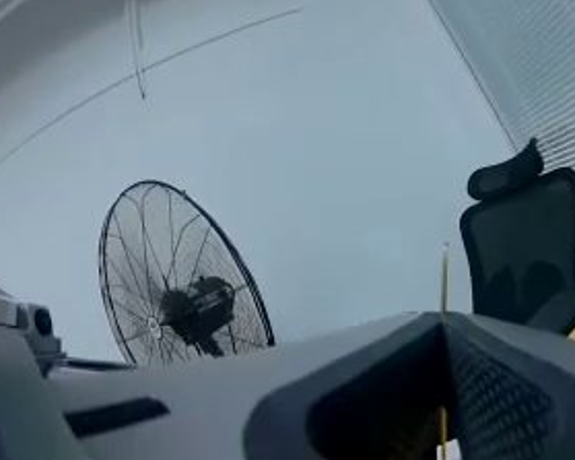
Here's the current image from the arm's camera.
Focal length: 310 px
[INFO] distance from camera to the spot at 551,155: 74.6 cm.
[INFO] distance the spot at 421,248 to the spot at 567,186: 62.7 cm.
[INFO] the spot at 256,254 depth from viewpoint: 132.0 cm.
